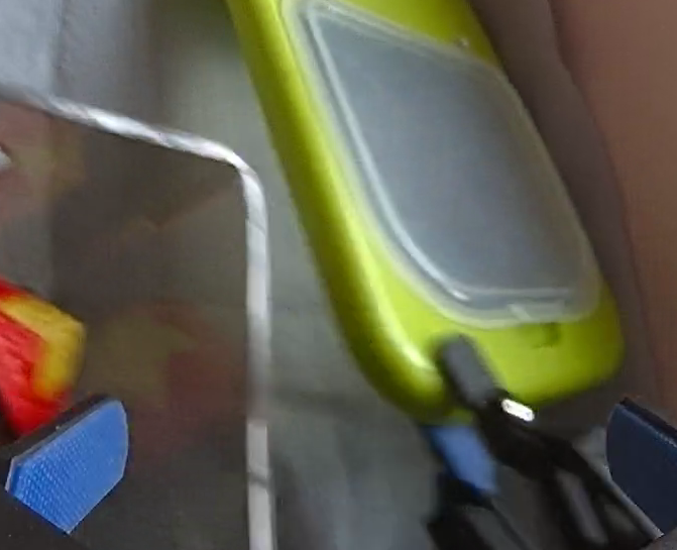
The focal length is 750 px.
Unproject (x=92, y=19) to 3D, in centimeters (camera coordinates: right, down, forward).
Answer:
(-12.3, -12.5, 34.5)

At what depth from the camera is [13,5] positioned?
1.046 ft

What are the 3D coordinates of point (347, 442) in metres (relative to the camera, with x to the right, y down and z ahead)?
(0.004, 0.084, 0.373)

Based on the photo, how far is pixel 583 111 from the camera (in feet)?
1.660

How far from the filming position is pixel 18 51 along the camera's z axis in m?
0.316

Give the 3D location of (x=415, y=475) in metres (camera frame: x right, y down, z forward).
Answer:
(0.041, 0.110, 0.403)

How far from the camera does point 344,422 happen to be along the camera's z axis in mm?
375

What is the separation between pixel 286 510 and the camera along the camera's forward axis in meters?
0.338

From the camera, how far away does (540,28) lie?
0.518 m

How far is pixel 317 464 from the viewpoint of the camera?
0.356 meters

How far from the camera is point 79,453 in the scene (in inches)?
4.53

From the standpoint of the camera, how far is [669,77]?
1.559 feet

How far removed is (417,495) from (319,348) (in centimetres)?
10.2
